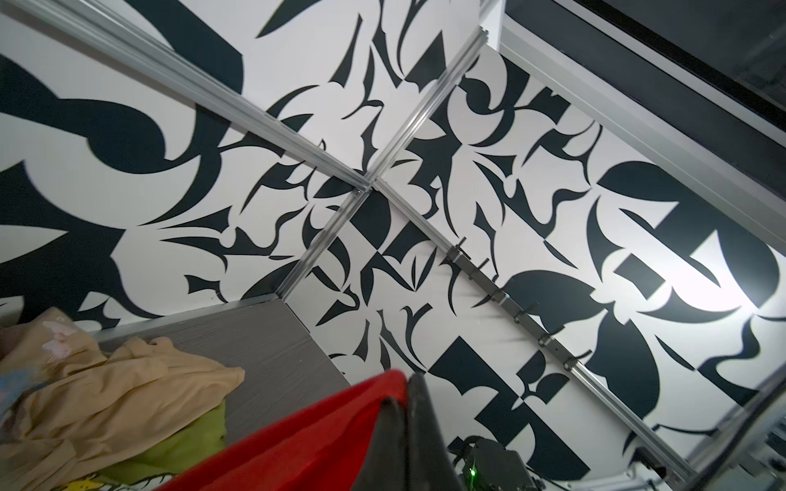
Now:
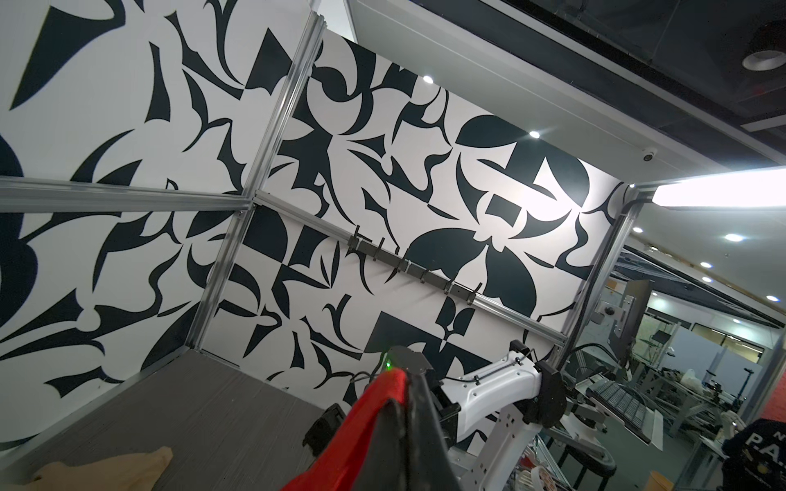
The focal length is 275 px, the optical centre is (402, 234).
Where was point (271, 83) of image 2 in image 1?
[423, 82]
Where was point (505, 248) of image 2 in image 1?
[629, 322]
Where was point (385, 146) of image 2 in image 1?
[513, 167]
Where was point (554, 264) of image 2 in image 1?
[696, 367]
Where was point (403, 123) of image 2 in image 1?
[540, 148]
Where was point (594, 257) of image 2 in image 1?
[763, 382]
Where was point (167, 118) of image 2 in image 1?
[343, 84]
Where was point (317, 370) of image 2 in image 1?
[376, 369]
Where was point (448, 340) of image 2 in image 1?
[526, 401]
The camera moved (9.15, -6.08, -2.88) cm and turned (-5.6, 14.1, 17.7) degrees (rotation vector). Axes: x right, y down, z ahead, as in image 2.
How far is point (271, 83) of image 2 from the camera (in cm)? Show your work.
In image 1: (423, 82)
Lens distortion: small, but non-square pixels can throw off triangulation
Depth ≈ 69.8 cm
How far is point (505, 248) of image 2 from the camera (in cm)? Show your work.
In image 1: (629, 322)
Lens distortion: small
With the camera's turn undone = (629, 322) rotated by (5.6, -14.1, -17.7) degrees = (540, 231)
Disparity in x = 540 − 505 = 35 px
Pixels from centre = 540 − 402 = 138 px
Depth = (focal length × move right − pixels from centre × move ahead) ÷ disparity = (275 × 9.15 − 138 × (-2.88)) ÷ 35 = (2516.25 − (-397.44)) ÷ 35 = 2913.69 ÷ 35 = 83.2 cm
